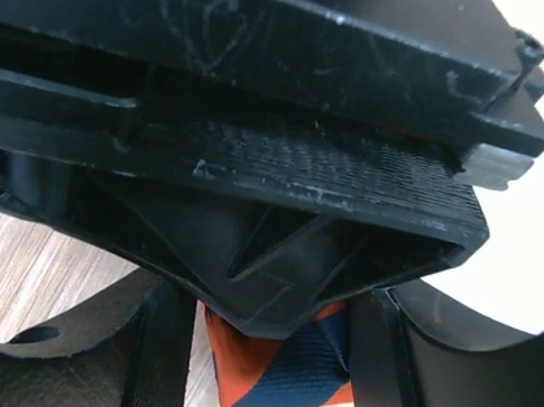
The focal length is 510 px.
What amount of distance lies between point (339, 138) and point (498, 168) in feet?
0.067

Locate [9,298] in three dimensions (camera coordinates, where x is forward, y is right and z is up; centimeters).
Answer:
(15.8, -8.0, -2.9)

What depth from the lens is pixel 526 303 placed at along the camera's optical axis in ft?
0.521

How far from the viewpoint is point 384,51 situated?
1.85 inches

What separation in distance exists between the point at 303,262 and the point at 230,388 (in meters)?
0.052

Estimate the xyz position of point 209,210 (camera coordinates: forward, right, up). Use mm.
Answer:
(85, -10, -1)

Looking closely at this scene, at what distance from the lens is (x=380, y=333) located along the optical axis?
0.089 meters

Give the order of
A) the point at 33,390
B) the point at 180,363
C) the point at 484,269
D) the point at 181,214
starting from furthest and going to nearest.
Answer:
the point at 484,269 → the point at 180,363 → the point at 181,214 → the point at 33,390

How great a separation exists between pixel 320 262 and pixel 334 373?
0.045 meters

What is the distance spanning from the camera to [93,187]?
3.17 inches

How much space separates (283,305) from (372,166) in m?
0.042

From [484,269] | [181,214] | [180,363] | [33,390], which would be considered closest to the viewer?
[33,390]

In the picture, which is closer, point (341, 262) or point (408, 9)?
point (408, 9)

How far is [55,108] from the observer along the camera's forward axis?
0.049m

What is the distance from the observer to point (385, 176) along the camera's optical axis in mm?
68

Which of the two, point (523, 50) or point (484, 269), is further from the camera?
point (484, 269)

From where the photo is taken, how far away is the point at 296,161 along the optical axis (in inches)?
2.50

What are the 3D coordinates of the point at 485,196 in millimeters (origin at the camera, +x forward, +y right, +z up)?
(156, 66, 2)

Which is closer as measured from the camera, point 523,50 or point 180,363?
point 523,50

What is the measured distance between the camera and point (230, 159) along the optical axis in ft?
0.198

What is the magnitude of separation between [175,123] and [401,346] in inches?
1.84

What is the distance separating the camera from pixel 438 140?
56 millimetres

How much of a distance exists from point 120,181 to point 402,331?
4.9 centimetres
